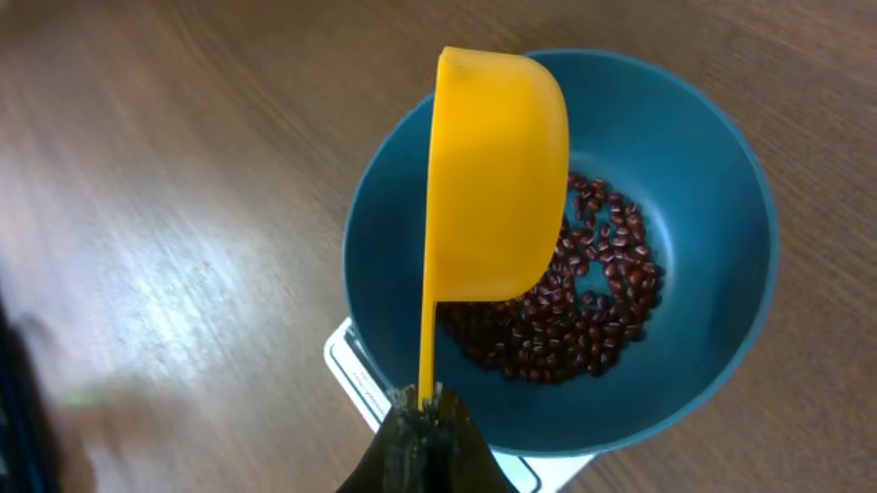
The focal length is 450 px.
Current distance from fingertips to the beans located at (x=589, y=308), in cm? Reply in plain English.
Straight-line range from the fingertips to the beans located at (x=589, y=308): 14.7 centimetres.
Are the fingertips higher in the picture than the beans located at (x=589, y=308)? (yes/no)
No.
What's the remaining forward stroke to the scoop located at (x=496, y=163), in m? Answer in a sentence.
Depth-wise, along the approach, the scoop located at (x=496, y=163) lies in front of the fingers by 0.026 metres.
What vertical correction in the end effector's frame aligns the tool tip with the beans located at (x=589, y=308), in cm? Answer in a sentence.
The gripper's vertical error to the beans located at (x=589, y=308), expressed in its own frame, is 4.9 centimetres down.
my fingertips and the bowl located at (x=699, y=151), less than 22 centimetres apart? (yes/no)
yes
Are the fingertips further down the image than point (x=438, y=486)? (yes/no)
No.
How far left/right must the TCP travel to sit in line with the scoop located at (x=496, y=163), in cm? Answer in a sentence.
The lateral move that lines the hand up with the scoop located at (x=496, y=163) is 1.4 centimetres right.
